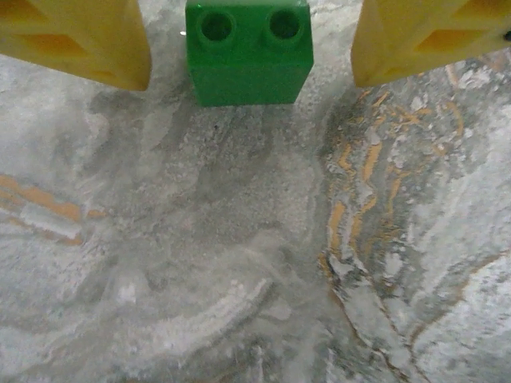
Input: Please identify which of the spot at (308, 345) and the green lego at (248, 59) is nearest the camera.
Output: green lego at (248, 59)
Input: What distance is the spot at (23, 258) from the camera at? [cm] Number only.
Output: 9.8
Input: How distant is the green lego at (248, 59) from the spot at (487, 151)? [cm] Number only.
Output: 9.1
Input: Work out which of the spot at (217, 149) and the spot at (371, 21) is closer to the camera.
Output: spot at (371, 21)
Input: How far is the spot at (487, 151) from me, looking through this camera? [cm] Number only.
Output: 10.8
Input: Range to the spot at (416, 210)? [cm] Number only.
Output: 10.6
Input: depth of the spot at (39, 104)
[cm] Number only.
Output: 10.2
